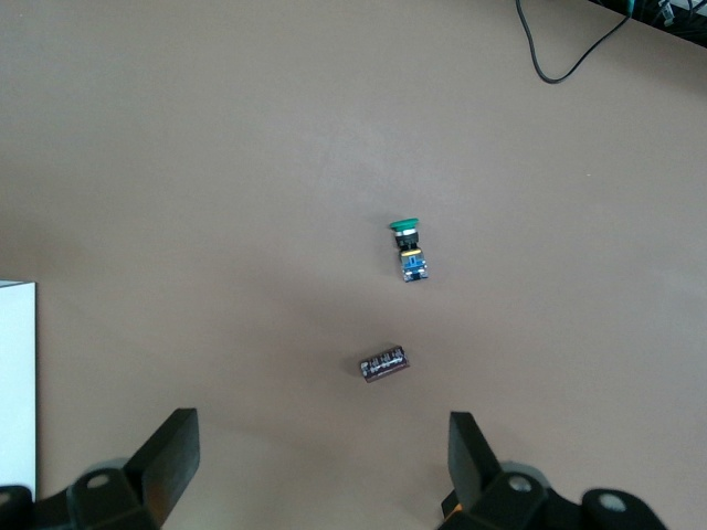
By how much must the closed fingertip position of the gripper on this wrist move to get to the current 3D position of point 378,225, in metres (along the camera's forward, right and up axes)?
(0.407, 0.040, 0.114)

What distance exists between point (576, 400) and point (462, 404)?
158mm

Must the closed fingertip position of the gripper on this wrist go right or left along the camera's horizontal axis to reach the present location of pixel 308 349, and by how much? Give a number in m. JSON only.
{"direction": "left", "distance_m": 0.055}

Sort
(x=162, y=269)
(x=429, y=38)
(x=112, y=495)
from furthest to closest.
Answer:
(x=162, y=269) > (x=429, y=38) > (x=112, y=495)

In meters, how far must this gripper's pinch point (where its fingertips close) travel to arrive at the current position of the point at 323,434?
0.475

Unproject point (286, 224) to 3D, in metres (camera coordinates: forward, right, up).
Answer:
(0.573, -0.093, 0.056)

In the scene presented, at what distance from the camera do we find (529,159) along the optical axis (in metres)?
0.557

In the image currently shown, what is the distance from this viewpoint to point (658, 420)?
0.592m

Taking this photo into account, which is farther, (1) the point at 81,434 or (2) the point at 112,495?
(1) the point at 81,434

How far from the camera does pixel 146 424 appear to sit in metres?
0.606

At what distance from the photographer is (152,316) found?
59.0 centimetres

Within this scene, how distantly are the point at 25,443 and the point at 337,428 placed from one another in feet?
1.409

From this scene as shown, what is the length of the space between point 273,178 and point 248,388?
0.292 m

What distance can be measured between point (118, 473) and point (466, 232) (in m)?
0.515

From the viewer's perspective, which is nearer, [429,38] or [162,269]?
[429,38]

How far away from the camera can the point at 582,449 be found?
0.598 m

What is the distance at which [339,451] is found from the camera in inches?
23.81

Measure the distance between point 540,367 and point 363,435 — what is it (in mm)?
264

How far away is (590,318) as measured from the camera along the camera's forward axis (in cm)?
57.8

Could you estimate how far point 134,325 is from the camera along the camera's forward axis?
591 mm

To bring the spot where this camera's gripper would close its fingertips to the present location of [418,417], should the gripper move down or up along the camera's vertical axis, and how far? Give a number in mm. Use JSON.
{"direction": "down", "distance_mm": 152}

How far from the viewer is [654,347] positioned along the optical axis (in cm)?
58.1

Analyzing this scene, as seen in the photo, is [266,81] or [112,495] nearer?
[112,495]

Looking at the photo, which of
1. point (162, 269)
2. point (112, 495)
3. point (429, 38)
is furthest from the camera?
point (162, 269)

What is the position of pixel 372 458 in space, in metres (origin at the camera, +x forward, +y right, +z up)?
(0.605, 0.023, -0.273)

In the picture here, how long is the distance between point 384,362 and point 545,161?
33.7 centimetres

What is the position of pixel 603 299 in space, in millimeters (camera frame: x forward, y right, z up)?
(575, 335, -45)
